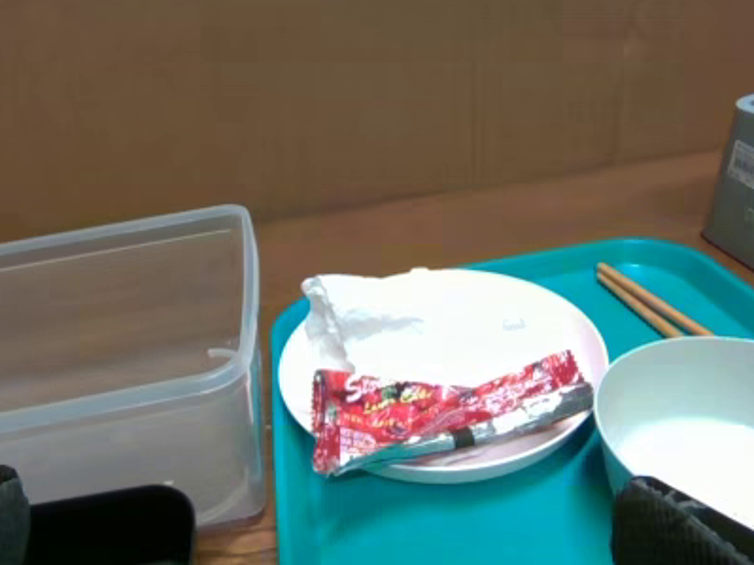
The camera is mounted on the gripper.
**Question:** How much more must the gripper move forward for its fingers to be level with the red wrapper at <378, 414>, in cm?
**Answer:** 16.7 cm forward.

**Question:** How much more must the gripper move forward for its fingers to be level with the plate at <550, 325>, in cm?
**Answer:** 25.4 cm forward.

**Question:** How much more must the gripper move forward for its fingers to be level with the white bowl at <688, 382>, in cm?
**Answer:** 16.8 cm forward.

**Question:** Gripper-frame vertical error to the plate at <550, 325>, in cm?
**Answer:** The up/down move of the end effector in its own frame that lines it up with the plate at <550, 325> is 11.5 cm down.

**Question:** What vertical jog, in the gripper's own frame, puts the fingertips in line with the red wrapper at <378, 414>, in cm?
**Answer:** It's 11.5 cm down in the gripper's frame.

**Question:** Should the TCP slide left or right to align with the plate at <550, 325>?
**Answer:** I'd say right.

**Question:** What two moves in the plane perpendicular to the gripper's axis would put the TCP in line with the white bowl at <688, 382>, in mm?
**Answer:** It's 173 mm to the right and 97 mm down.

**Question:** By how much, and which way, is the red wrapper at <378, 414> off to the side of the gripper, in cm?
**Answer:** From here, 2.7 cm to the right.

